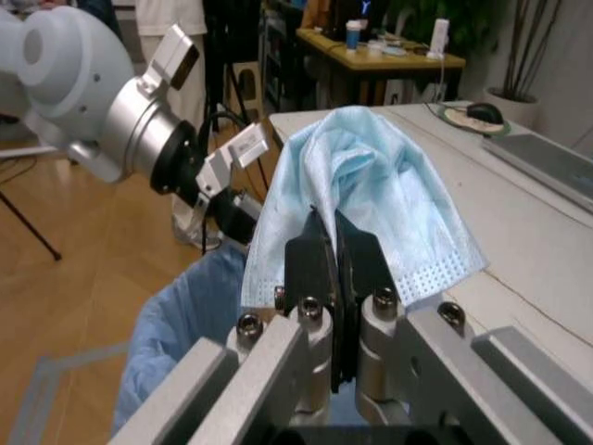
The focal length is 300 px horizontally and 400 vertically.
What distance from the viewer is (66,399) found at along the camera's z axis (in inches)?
42.64

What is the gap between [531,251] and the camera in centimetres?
51.2

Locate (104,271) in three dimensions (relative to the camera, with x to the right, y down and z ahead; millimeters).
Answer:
(-973, 174, 1526)

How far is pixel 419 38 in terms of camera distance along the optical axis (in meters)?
2.65

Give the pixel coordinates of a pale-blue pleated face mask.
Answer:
[357,198]

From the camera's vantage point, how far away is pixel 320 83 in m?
2.49

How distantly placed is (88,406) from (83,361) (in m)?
0.17

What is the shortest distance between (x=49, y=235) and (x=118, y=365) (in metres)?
0.94

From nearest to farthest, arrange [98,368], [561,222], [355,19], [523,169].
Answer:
[561,222], [523,169], [98,368], [355,19]

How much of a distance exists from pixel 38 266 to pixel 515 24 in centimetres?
329.0

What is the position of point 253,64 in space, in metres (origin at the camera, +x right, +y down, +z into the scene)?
(-0.412, -1.224, 3.031)

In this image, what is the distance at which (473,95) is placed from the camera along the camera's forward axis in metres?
2.95

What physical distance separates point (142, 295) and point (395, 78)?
159.7 cm

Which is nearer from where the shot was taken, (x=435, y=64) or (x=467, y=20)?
(x=435, y=64)

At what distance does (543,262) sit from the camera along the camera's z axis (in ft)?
1.62

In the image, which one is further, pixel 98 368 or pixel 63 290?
pixel 63 290

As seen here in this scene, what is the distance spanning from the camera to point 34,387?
1.10m

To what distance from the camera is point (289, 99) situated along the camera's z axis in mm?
2935
